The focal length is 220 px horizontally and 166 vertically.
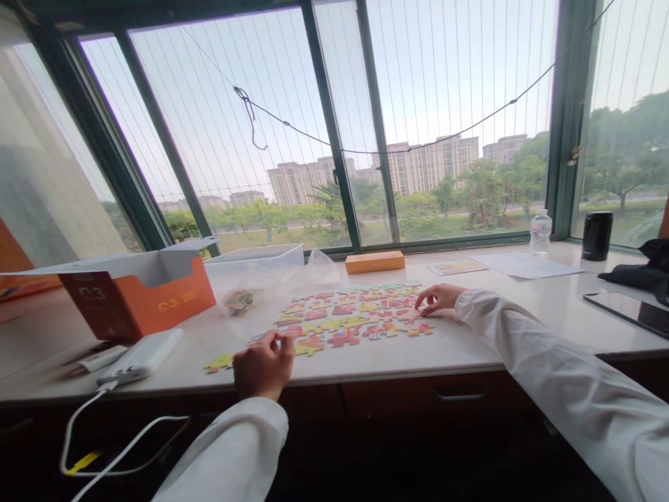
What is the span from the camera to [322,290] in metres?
0.736

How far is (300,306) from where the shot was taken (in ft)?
2.093

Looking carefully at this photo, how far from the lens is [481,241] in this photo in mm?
931

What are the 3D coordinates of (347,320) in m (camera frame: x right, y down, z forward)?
(0.032, 0.208, 0.511)

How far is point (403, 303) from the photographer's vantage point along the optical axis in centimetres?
53.7

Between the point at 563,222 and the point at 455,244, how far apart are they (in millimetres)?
527

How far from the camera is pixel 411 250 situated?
3.342ft

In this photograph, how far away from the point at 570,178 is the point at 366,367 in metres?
1.265

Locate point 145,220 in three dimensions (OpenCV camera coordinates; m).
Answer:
(-0.826, -0.188, 1.192)

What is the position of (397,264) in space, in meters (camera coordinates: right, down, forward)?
(0.244, 0.068, 0.820)

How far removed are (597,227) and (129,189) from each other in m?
1.842

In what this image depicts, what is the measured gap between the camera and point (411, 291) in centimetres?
59.6

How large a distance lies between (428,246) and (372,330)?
724 millimetres

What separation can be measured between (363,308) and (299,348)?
0.595 feet

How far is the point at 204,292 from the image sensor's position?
0.750 meters

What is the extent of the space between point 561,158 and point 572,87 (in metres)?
0.317

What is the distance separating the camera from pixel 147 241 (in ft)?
4.037

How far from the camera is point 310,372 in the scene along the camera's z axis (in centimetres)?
38.1
